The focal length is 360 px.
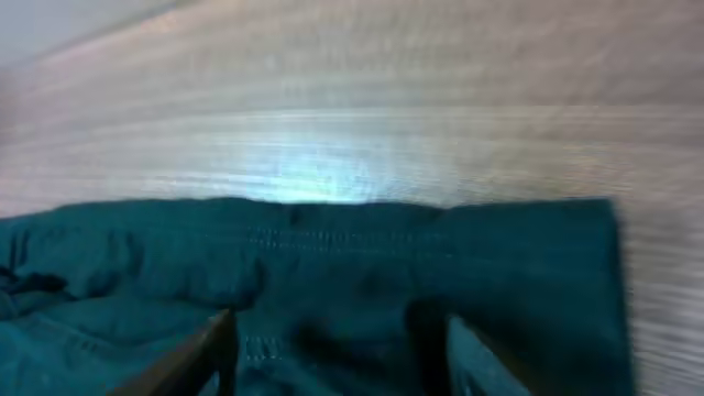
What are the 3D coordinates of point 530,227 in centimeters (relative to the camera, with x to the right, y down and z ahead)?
(6.0, 1.0, 11.8)

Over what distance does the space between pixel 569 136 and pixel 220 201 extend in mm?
174

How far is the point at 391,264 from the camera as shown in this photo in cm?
13.9

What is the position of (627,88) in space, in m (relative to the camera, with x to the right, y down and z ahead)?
(0.092, -0.036, 0.116)

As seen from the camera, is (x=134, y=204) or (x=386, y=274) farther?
(x=134, y=204)

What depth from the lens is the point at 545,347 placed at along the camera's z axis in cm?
11.0

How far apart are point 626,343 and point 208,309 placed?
0.591 ft

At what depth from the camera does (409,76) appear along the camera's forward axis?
160 millimetres

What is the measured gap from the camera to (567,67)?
0.417 ft

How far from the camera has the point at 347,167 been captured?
0.551ft

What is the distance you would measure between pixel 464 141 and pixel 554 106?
3.3cm

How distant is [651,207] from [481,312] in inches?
2.39

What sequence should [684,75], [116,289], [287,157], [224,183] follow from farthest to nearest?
[116,289] > [224,183] > [287,157] > [684,75]

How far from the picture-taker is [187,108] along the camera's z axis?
0.248 meters

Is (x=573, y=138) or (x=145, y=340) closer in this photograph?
(x=573, y=138)

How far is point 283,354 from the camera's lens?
14.7 cm

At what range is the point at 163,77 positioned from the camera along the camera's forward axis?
0.275 m

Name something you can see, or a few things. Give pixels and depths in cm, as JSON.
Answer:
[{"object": "stitched hem", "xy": [330, 248], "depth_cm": 15.5}]
